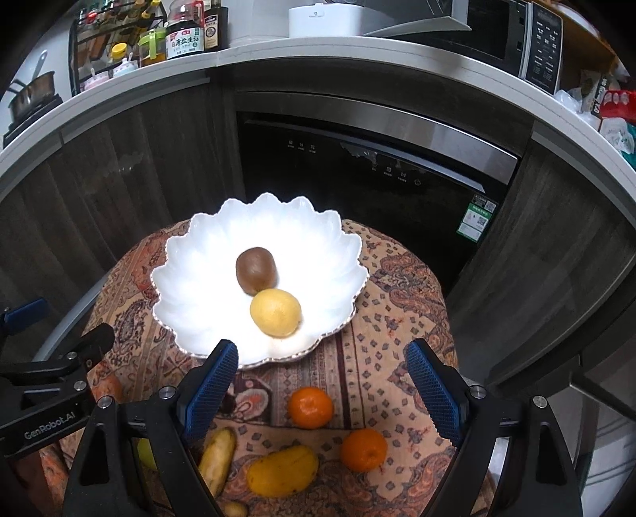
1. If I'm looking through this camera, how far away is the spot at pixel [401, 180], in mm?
396mm
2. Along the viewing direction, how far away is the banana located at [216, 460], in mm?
178mm
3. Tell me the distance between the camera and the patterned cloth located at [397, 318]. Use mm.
327mm
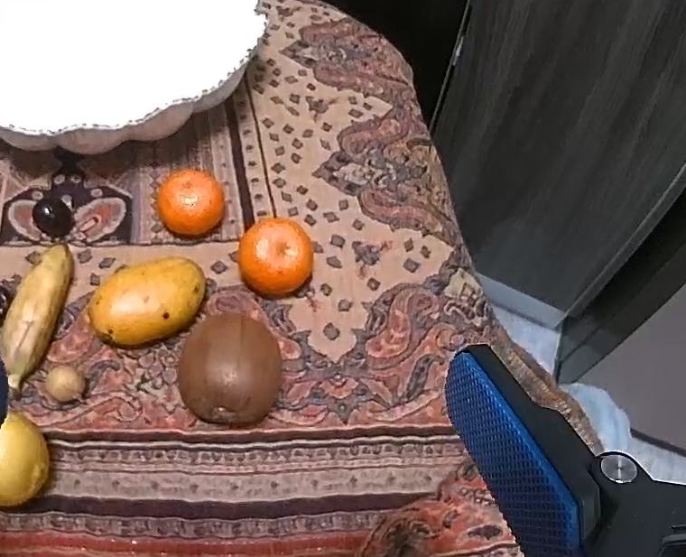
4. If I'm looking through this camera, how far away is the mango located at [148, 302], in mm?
308mm
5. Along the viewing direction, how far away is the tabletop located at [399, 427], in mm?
325mm
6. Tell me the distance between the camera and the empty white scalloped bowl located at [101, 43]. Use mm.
460mm
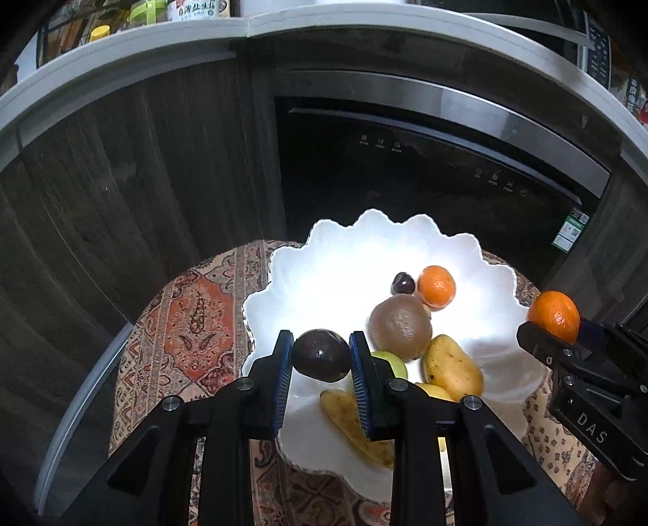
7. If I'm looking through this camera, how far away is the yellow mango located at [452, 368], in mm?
185mm
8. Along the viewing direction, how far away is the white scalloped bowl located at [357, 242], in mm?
279mm
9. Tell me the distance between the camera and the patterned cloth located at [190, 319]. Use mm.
267mm
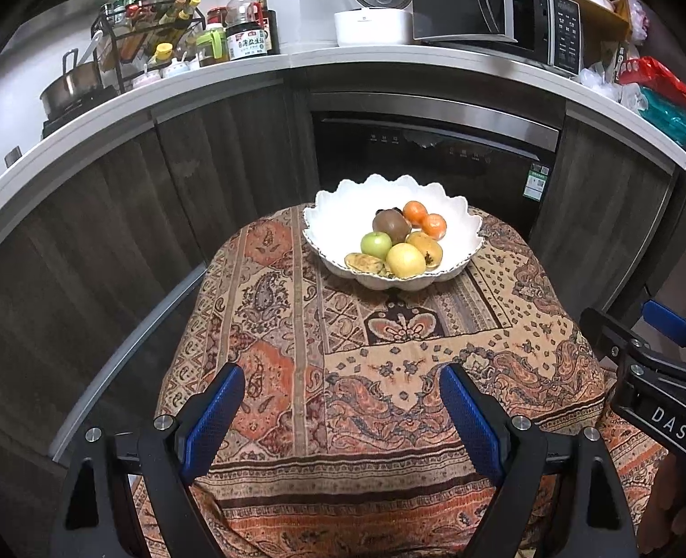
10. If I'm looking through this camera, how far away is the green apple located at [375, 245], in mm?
404mm
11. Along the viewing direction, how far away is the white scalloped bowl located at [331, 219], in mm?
477mm
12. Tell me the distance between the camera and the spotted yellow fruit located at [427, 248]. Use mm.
397mm
